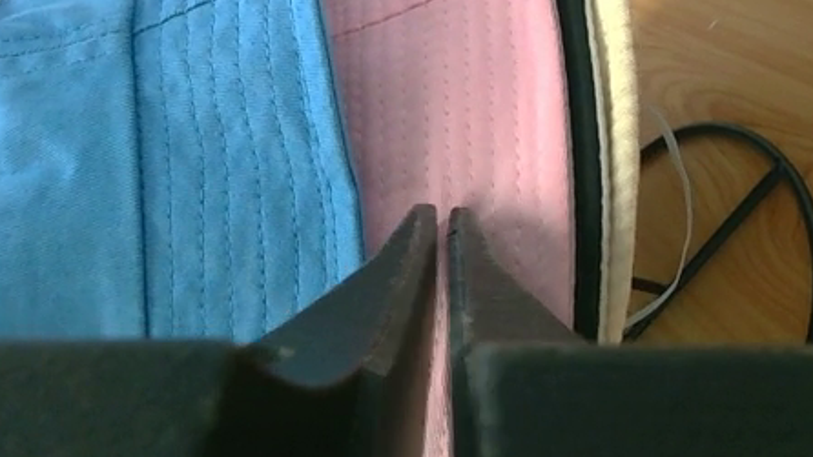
[INFO] forward gap from the gripper tips along the approach axis to the pink hat seen at (440,10) (m): 0.048
